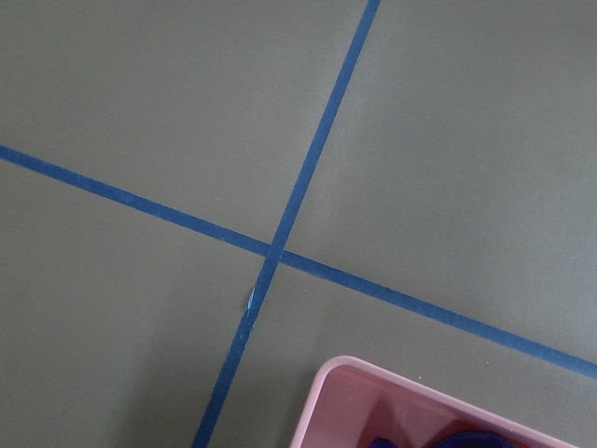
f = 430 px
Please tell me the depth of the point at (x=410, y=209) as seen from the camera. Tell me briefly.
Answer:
Maybe 33.4 cm.
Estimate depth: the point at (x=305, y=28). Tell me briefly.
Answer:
Roughly 37.2 cm from the viewpoint.
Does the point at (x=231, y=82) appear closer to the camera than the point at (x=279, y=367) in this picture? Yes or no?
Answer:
No.
